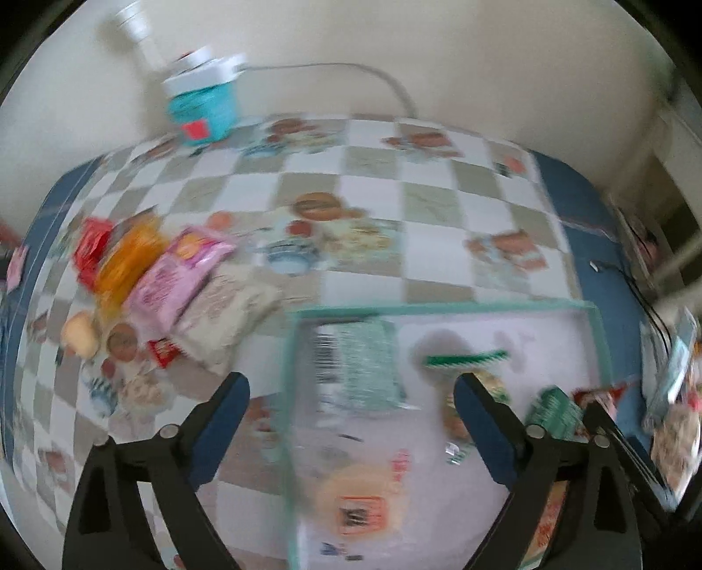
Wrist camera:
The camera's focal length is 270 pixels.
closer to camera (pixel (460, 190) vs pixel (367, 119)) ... pixel (460, 190)
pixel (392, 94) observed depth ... 30.7 cm
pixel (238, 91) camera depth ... 29.5 cm
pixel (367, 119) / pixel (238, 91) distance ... 20.8 cm
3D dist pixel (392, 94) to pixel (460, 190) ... 19.1 cm
